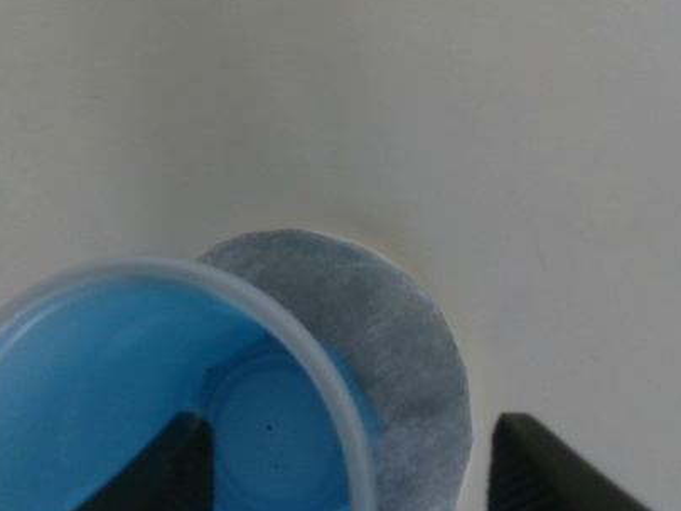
Input: Tell me the distance from the camera to the point at (x=605, y=290).
Output: 18 cm
Input: what is distance of the point at (x=270, y=179) to the camera
Output: 20 cm
Input: Of the two, the point at (x=145, y=159) and the point at (x=68, y=405), which is closest to the camera?
Output: the point at (x=68, y=405)
